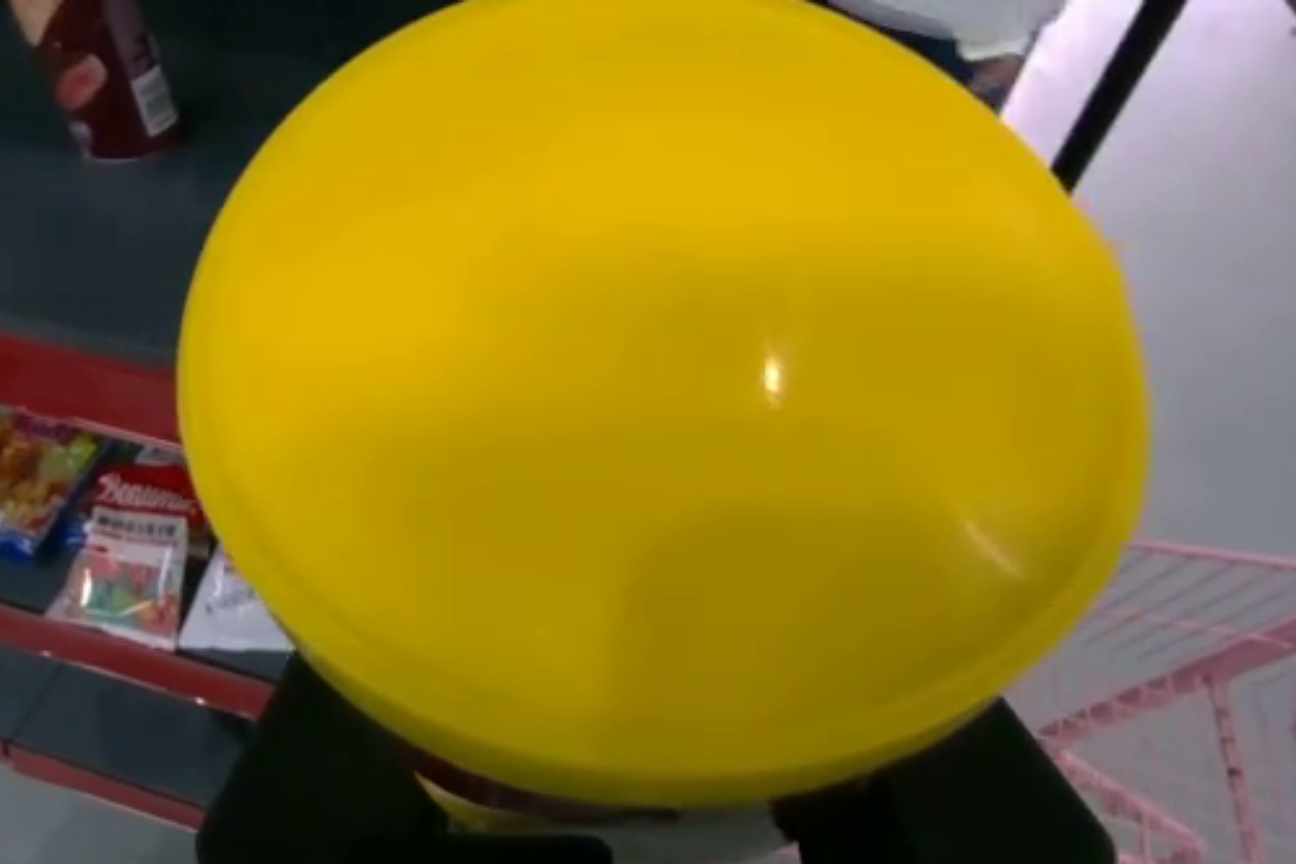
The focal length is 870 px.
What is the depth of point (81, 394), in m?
0.435
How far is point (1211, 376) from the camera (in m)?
1.732
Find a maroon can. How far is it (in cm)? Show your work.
Location: (128, 89)
Endpoints: (53, 88), (154, 46)
Apparent size = sqrt((154 - 53)**2 + (88 - 46)**2) = 109 px
True size ~ 6.1 cm
Distance from the camera = focal length * true size / apparent size = 870 * 6.1 / 109 = 48.7 cm
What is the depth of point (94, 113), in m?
0.498
